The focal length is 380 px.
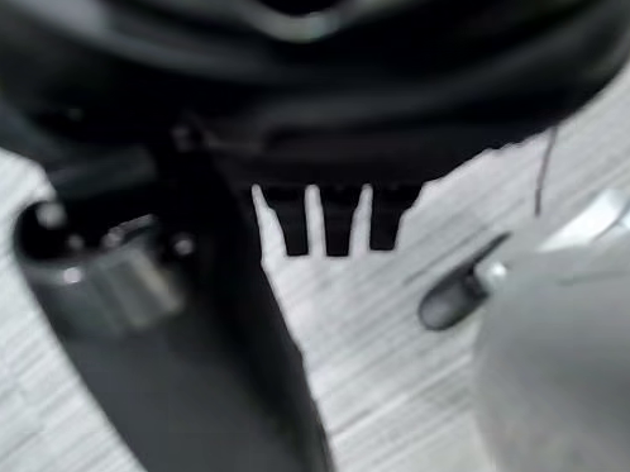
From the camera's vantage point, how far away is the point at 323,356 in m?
0.637

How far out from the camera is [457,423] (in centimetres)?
57.0

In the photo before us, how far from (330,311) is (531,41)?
601 mm

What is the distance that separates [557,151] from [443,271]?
233mm

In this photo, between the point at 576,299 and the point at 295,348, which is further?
the point at 576,299

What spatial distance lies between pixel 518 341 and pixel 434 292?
0.405 meters

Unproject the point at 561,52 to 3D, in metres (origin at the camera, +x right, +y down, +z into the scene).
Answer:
(0.033, -0.025, 0.052)

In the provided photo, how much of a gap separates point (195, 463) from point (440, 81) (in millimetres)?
74

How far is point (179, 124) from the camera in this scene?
0.206 feet

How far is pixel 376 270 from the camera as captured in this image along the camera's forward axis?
609mm

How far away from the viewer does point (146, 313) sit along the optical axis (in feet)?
0.185

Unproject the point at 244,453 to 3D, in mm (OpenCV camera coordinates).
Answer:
(-13, 40, 68)

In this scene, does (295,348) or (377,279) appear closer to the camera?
(295,348)

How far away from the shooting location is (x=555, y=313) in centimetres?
15.2

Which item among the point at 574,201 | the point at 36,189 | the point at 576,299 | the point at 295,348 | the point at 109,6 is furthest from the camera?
the point at 36,189

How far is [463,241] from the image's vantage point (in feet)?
1.876

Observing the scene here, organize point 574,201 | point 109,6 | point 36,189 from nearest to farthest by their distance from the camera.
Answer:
point 109,6
point 574,201
point 36,189

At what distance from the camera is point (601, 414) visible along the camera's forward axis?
12.1 cm

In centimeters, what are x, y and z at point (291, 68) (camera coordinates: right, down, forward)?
(-0.3, -2.2, 5.4)

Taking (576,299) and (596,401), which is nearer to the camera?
(596,401)

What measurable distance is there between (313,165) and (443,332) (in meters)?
0.564

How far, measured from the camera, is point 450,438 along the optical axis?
1.881 ft

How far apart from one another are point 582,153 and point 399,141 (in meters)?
0.611
